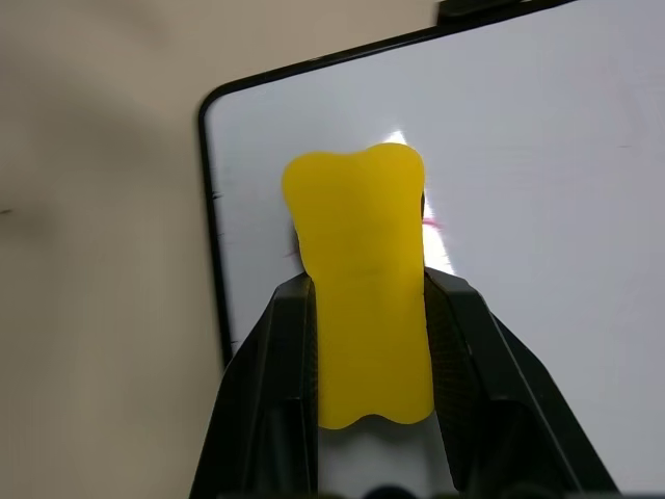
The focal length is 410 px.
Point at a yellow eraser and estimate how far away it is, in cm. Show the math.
Pixel: (362, 272)
Opposite edges: (351, 152), (370, 415)
Size in the image = sqrt((370 - 351)^2 + (415 - 152)^2) = 264 px
Physical size ≈ 6.1 cm
Distance from the camera = focal length * physical size / size in the image = 410 * 6.1 / 264 = 9.5 cm
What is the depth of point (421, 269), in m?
0.09
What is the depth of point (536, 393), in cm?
6.2
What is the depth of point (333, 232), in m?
0.10
